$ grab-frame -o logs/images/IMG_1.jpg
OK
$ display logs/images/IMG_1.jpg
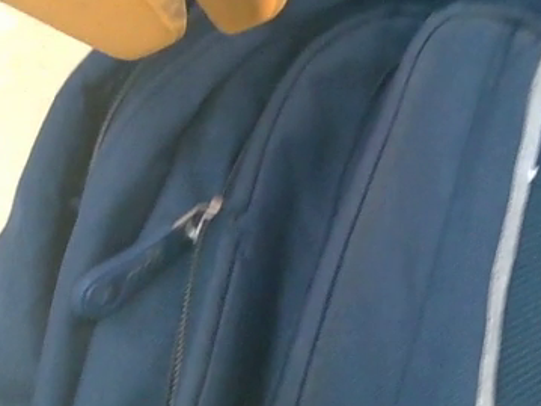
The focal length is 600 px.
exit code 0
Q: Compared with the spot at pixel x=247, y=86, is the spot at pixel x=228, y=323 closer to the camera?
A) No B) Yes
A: B)
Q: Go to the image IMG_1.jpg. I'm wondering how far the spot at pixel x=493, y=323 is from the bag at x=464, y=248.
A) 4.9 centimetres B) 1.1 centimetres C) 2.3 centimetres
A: C)
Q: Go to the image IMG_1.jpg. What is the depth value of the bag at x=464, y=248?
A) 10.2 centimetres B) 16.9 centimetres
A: B)
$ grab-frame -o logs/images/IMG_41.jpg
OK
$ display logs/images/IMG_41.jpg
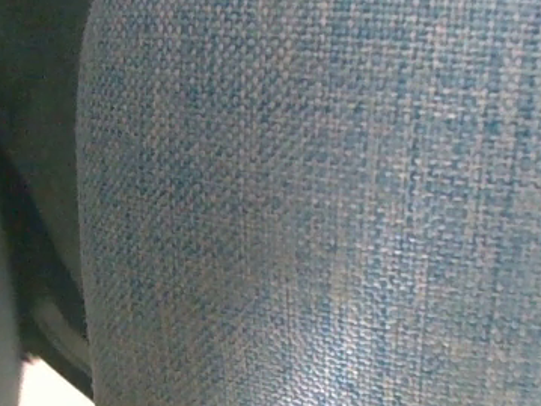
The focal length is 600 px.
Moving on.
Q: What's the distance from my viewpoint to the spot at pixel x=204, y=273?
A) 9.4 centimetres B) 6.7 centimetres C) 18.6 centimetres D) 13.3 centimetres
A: B)
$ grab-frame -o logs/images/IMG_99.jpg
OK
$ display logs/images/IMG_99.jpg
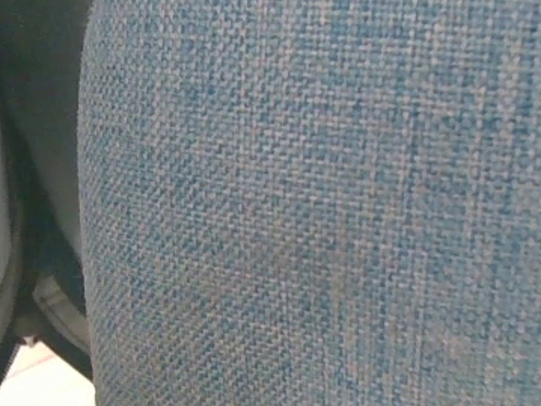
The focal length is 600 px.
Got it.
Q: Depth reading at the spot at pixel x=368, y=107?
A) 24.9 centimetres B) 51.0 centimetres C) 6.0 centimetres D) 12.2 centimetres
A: C)
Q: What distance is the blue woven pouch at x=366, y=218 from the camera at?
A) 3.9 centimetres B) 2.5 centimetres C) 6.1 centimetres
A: C)
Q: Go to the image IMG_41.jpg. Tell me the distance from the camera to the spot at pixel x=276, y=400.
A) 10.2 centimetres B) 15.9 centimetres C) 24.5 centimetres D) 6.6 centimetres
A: D)
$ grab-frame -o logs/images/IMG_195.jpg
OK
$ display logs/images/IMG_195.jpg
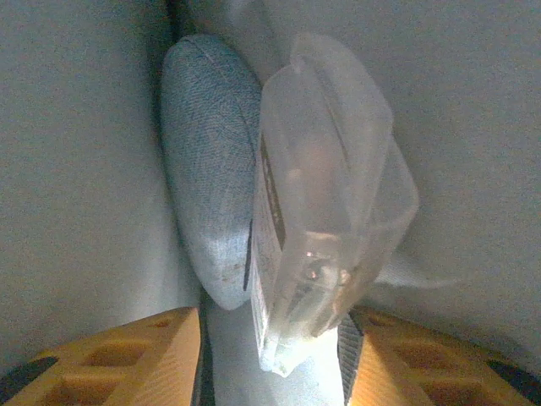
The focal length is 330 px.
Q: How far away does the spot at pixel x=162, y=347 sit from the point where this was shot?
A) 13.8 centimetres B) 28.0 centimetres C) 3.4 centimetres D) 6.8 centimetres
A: D)
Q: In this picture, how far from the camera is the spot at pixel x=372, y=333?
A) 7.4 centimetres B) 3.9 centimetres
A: A)
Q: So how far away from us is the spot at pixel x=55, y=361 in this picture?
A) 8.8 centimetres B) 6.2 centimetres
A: B)
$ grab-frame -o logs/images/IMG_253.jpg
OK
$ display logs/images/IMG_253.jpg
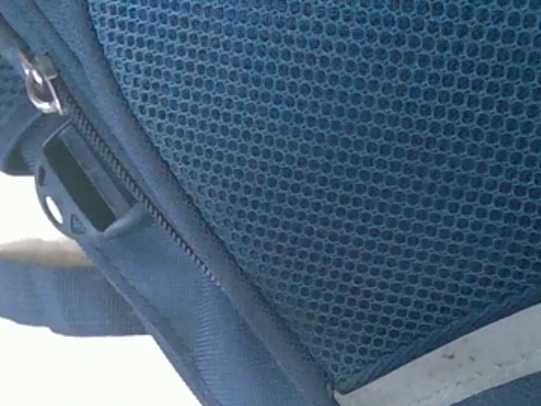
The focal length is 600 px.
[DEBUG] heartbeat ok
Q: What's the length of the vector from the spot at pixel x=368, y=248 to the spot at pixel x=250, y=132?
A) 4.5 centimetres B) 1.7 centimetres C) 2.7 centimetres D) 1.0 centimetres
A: C)
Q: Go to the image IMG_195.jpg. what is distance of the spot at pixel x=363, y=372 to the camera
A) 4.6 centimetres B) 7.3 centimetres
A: B)
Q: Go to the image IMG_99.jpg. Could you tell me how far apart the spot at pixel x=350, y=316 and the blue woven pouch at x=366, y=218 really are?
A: 1.1 centimetres
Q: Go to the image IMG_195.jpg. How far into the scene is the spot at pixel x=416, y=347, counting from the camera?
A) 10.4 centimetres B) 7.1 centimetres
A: B)
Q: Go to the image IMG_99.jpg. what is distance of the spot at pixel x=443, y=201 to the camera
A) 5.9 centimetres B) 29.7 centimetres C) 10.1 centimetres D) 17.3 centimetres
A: A)
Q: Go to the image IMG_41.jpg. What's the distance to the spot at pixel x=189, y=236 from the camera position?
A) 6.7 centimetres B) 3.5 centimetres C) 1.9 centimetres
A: A)
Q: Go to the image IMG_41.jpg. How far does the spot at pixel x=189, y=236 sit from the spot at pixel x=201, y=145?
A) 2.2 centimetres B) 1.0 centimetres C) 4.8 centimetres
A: B)
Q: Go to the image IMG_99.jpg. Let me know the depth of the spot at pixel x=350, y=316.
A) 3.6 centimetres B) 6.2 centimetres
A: B)
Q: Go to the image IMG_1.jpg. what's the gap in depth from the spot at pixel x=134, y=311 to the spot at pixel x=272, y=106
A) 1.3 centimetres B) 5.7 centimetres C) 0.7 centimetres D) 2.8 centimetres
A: D)
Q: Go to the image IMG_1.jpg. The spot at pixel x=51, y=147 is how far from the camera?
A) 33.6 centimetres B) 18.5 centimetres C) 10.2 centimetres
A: B)
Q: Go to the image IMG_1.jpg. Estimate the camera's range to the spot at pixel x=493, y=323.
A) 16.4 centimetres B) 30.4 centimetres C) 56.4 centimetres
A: A)
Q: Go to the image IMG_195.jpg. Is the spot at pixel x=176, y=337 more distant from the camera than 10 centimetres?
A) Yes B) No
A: B)
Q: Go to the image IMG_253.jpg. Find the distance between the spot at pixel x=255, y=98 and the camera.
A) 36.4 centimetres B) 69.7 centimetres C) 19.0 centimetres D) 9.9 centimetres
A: D)
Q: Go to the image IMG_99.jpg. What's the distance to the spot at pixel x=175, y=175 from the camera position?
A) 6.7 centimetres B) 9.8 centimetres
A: A)
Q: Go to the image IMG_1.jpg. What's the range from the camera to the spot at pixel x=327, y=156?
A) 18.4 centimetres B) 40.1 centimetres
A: A)
